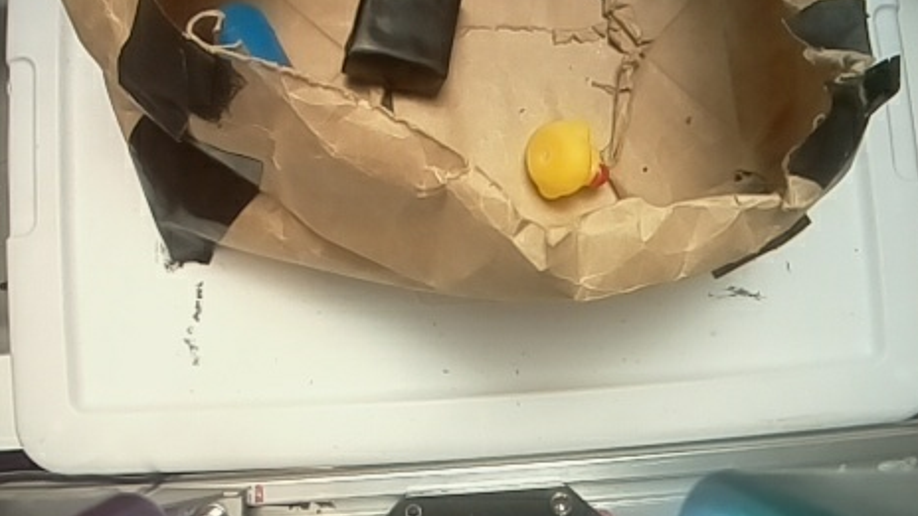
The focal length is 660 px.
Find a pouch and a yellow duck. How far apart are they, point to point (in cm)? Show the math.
Pouch: pixel (404, 20), depth ≈ 28.0 cm
Yellow duck: pixel (560, 161), depth ≈ 28.4 cm
Gap in the image plane ≈ 9.1 cm
Depth gap = 28.4 − 28.0 = 0.4 cm
Distance = √(gap in the image plane² + depth gap²) = √(9.1² + 0.4²) = 9.1 cm
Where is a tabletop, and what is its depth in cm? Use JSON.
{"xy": [402, 374], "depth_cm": 30.1}
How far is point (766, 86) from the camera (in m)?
0.28
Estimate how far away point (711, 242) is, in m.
0.19
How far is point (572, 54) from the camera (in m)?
0.31
